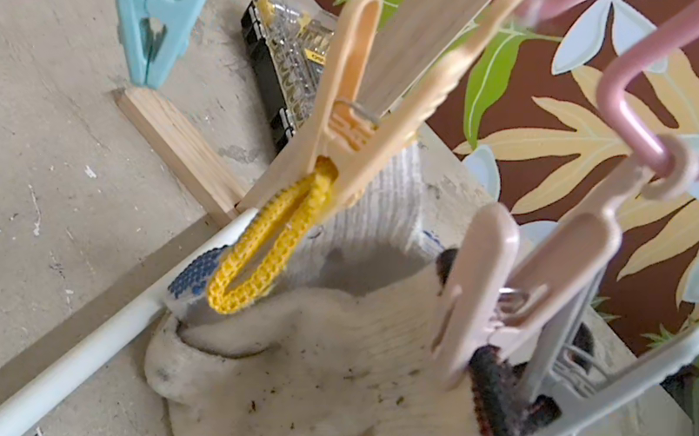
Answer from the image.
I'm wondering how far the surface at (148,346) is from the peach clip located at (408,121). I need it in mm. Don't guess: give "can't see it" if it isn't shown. Roughly 184 mm.
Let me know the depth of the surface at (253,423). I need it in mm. Roughly 235 mm.
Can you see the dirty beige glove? Yes.
